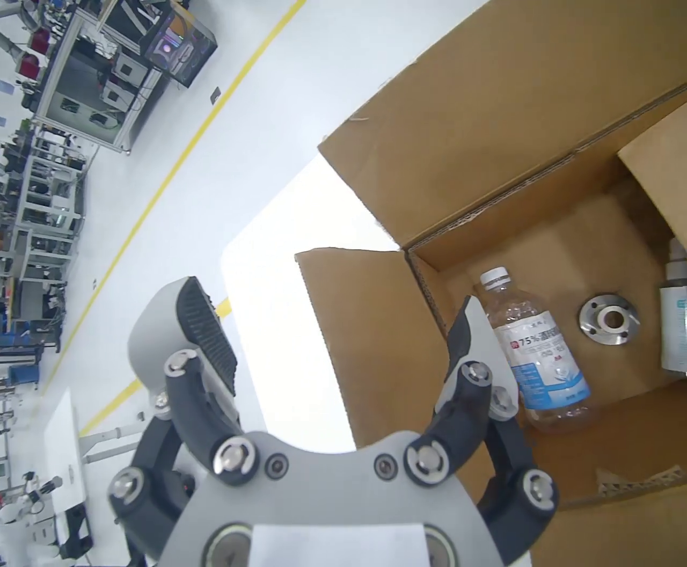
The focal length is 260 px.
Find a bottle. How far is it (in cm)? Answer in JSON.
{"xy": [554, 390], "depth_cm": 24.3}
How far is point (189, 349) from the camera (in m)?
0.081
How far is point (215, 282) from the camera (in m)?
1.687
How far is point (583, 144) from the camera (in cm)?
18.7
